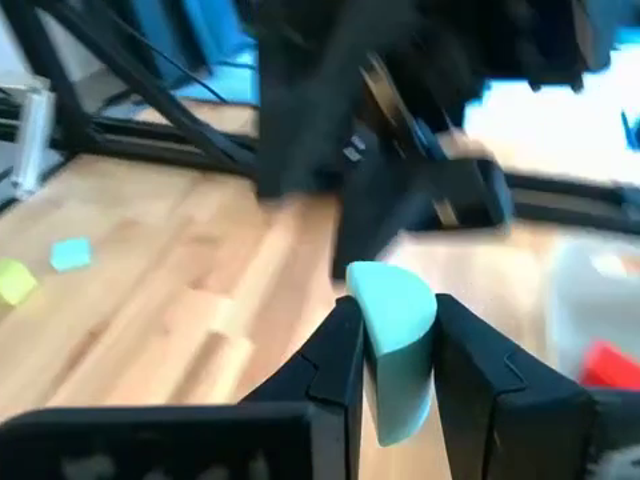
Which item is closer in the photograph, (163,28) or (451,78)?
(451,78)

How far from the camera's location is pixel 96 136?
2.002ft

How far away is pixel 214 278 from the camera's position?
43.9 centimetres

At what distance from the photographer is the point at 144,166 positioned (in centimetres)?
59.9

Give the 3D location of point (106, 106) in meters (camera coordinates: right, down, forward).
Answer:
(-0.304, -0.191, 0.638)

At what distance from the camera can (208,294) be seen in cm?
42.3

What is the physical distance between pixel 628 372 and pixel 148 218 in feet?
1.610

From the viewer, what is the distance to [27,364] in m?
0.378

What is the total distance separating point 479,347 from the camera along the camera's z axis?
0.075 meters

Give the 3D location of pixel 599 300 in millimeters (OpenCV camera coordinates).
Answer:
(242, 53, 356)

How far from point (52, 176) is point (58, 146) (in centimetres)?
5.3

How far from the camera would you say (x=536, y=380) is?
0.063 metres

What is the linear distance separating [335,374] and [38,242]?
0.526m

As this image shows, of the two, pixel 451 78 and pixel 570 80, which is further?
pixel 570 80

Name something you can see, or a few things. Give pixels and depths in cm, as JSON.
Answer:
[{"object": "teal block", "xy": [392, 332], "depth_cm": 8.9}]

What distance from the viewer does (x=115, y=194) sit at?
552mm

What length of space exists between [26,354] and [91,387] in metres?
0.076

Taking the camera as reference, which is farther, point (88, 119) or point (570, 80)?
point (88, 119)
